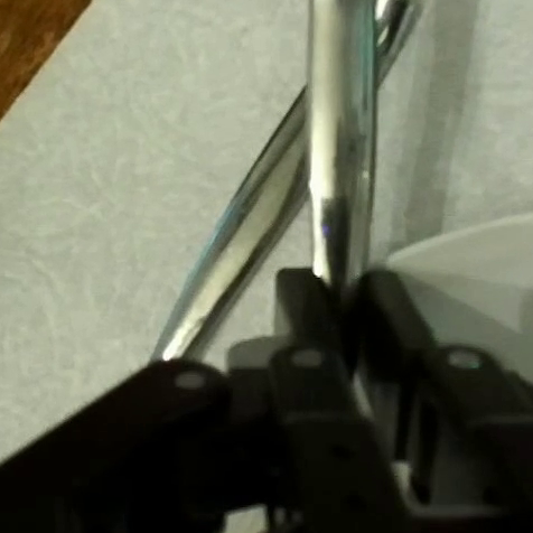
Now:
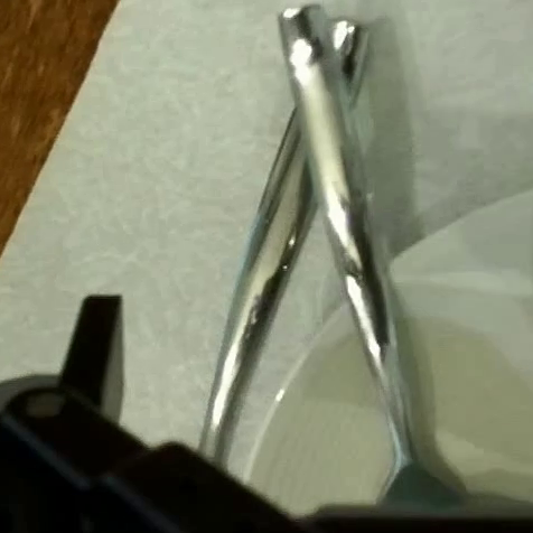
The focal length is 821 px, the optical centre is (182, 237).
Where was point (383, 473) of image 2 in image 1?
hidden
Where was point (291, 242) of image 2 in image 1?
[271, 225]
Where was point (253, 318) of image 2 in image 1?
[207, 301]
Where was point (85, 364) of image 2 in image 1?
on the gripper
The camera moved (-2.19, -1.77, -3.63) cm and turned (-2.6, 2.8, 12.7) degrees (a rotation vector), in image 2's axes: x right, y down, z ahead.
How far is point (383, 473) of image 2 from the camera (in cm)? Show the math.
Match in image 1: hidden, so can't triangulate
Depth ≈ 22.6 cm
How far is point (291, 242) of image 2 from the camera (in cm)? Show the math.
Match in image 1: (271, 225)
Lens distortion: small
Corrected for the turn = (271, 225) rotated by (2.6, -2.8, -12.7) degrees = (222, 173)
Disparity in x = 222 − 291 = -69 px
Pixels from centre = 222 − 182 = 40 px
Depth = (focal length × move right − pixels from centre × move ahead) / disparity = (821 × (-2.19) − 40 × (-3.63)) / (-69) = (-1797.99 − (-145.2)) / (-69) = -1652.79 / (-69) = 24.0 cm
